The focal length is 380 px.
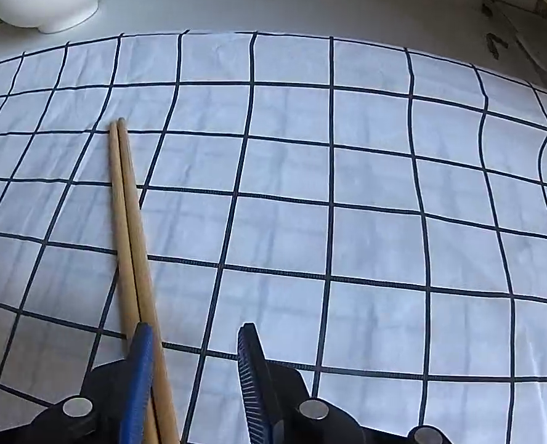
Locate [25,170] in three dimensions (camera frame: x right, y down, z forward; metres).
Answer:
(-0.149, -0.034, 0.194)

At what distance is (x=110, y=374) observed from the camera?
3.26 inches

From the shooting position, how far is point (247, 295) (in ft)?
0.521

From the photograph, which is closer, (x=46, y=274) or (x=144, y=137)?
(x=46, y=274)

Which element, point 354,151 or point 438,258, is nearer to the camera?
point 438,258

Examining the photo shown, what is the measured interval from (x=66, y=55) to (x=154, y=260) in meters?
0.184

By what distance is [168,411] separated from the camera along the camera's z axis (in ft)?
0.425

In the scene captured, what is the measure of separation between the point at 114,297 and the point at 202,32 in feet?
0.563

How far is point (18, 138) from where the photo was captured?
0.208 meters

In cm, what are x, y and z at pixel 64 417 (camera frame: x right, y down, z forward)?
(-4.2, 4.1, 6.2)

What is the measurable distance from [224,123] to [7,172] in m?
0.140

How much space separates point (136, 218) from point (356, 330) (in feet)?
0.372

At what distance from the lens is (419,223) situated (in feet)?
0.584

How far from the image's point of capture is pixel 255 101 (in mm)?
217

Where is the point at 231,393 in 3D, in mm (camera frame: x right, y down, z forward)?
(-14, 67, 137)

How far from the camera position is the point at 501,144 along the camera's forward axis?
20.1 centimetres

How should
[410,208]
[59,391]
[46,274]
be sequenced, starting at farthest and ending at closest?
[410,208] → [46,274] → [59,391]

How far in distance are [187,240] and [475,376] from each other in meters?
0.146

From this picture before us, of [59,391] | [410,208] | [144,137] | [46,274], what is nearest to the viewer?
[59,391]

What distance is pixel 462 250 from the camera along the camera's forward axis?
17.1 centimetres

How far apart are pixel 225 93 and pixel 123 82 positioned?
0.231 feet

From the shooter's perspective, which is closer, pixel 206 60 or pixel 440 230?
pixel 440 230

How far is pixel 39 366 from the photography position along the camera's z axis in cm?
13.6
